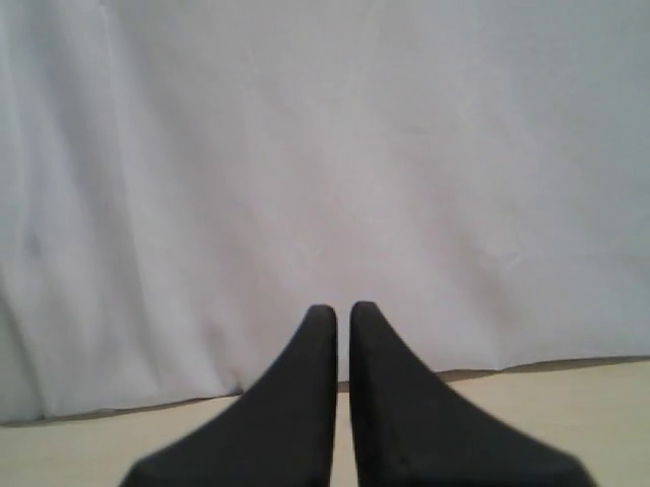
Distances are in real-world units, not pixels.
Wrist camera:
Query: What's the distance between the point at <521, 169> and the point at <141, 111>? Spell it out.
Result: forty-nine centimetres
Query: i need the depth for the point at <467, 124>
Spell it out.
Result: sixty-one centimetres
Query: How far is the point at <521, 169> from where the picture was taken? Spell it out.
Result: sixty-two centimetres
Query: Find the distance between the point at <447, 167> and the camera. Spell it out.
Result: sixty-three centimetres
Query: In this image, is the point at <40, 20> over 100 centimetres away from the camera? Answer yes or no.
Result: no
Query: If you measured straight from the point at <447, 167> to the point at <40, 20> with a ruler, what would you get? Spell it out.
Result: fifty-five centimetres
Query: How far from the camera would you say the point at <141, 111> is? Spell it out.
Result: sixty-six centimetres
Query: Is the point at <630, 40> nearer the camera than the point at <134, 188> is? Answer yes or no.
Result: yes
